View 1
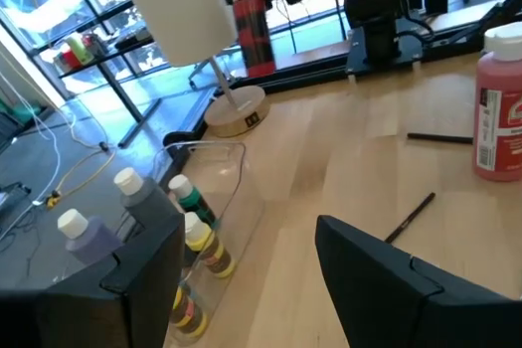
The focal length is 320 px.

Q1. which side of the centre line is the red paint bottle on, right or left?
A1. Right

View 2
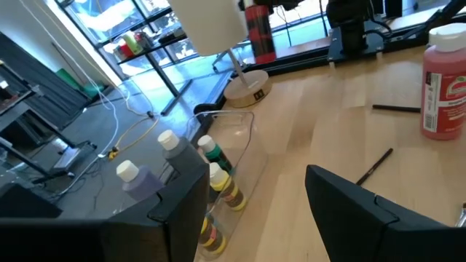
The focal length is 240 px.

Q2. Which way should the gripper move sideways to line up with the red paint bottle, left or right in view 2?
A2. Right

